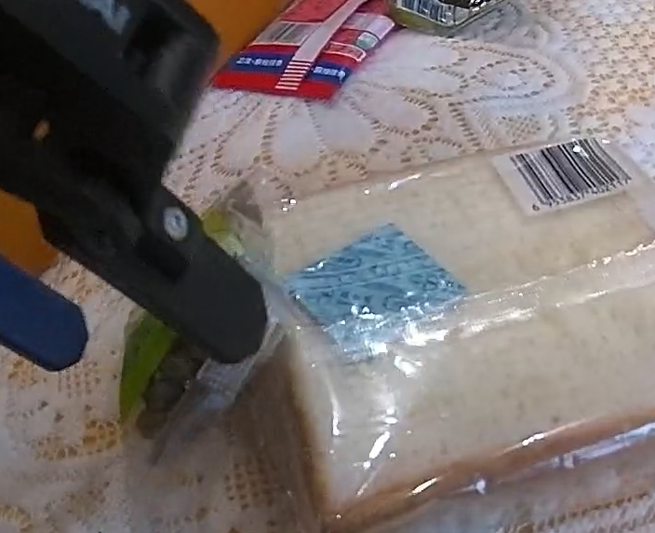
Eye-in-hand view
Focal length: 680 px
Query: Which of the two, point (108, 386) or the bread bag at pixel (519, 316), is further from the camera?
Result: Point (108, 386)
Query: Do you think point (122, 8) or point (389, 253) is closer to the camera?
Result: Point (122, 8)
Query: Give me the range from the camera to point (353, 477). A rough figure will do.
Result: 134 mm
